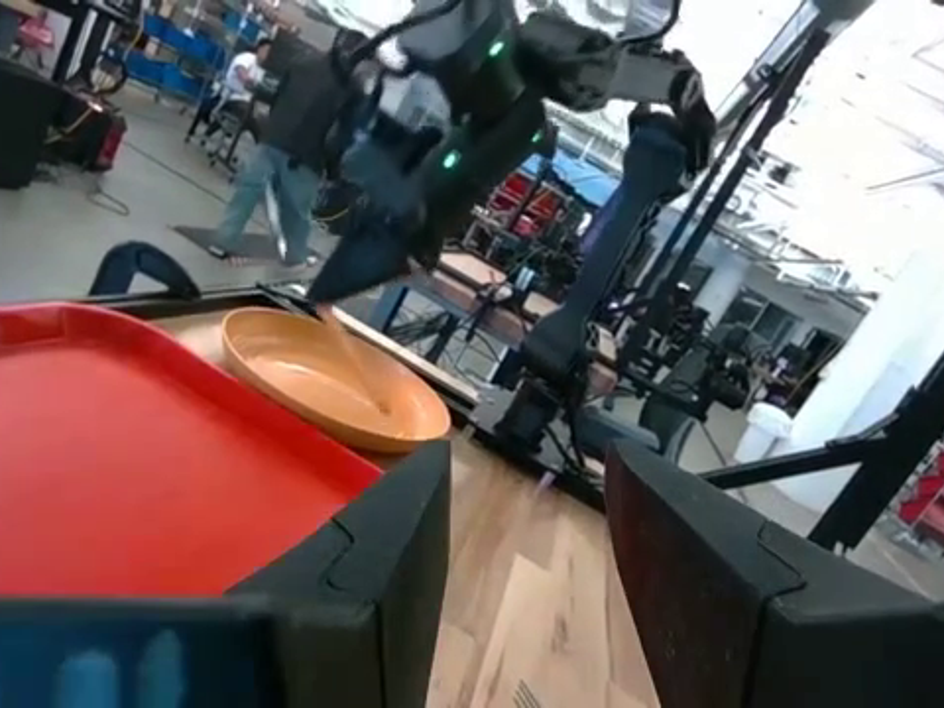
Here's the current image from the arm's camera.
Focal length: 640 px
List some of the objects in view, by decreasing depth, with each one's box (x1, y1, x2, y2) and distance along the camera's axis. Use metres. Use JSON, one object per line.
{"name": "blue storage rack", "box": [126, 12, 262, 100], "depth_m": 5.066}
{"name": "orange plate", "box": [222, 309, 450, 454], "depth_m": 0.699}
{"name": "black office chair", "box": [88, 242, 201, 299], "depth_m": 0.635}

